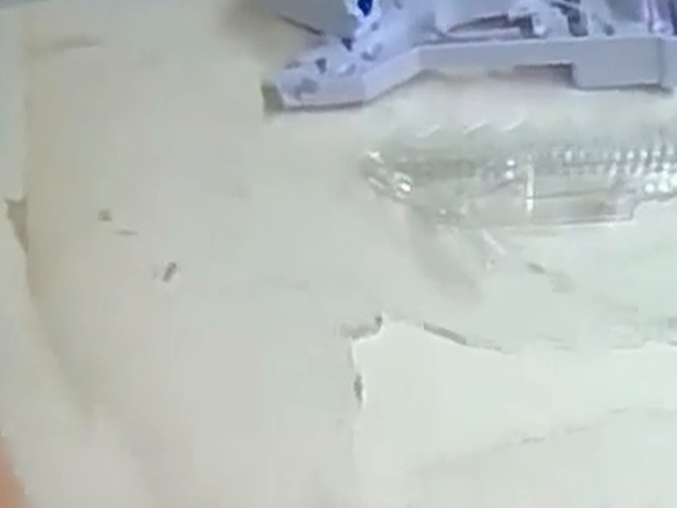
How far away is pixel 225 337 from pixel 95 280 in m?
0.051

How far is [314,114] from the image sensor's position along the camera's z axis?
1.488 ft

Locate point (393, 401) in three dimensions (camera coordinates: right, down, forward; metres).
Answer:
(0.018, 0.047, 0.385)

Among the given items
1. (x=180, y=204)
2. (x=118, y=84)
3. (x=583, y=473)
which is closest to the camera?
(x=583, y=473)

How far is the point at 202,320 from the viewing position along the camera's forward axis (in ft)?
1.341

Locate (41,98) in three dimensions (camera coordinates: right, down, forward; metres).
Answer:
(-0.116, -0.061, 0.476)

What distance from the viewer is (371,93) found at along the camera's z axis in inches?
17.76

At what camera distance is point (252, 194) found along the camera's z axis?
0.437 m

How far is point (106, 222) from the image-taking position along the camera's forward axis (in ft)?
1.421

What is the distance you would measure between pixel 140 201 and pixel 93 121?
48mm

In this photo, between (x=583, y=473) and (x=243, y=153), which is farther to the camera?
(x=243, y=153)

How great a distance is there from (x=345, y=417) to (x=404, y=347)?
0.102 feet

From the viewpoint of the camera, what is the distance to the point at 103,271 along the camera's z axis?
1.383 feet

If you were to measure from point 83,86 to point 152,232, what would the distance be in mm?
85

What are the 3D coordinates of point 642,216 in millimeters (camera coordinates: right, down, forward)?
(108, -13, 417)

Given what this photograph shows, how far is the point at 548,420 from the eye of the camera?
0.372m

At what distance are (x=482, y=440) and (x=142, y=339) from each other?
118mm

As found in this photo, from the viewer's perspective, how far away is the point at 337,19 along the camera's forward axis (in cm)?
46.3

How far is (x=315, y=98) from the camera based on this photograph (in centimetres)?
45.3

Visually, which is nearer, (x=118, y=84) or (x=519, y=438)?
(x=519, y=438)

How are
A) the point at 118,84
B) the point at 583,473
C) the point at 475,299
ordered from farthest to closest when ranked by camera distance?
the point at 118,84 > the point at 475,299 > the point at 583,473

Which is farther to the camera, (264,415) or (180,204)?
(180,204)

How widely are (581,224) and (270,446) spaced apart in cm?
13.2
